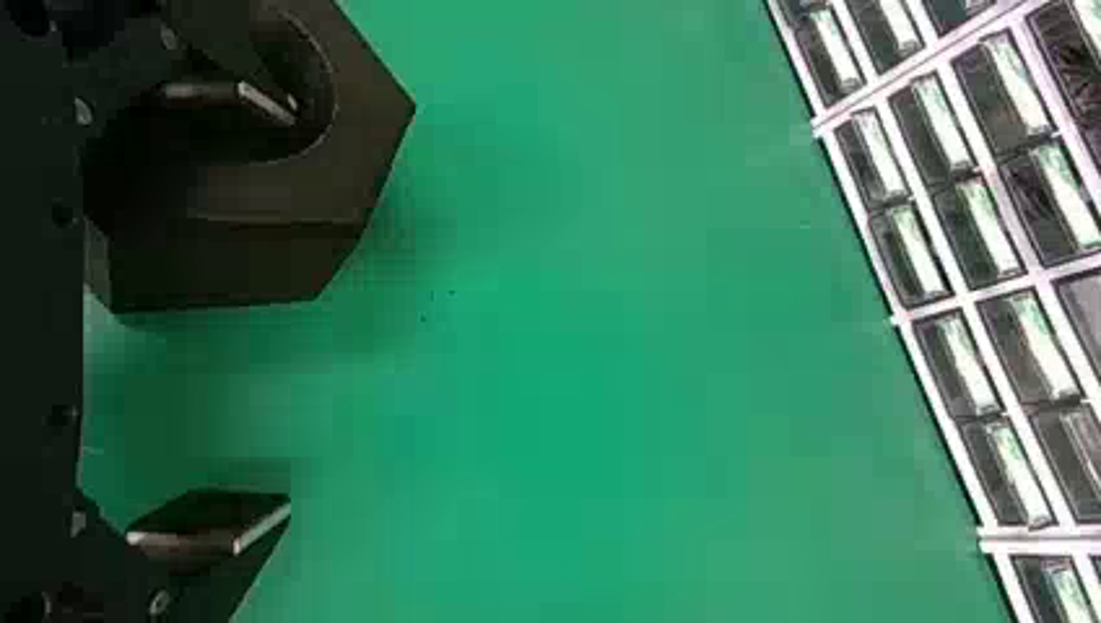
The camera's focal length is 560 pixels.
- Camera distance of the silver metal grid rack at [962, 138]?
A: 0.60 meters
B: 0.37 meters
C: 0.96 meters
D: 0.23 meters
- B
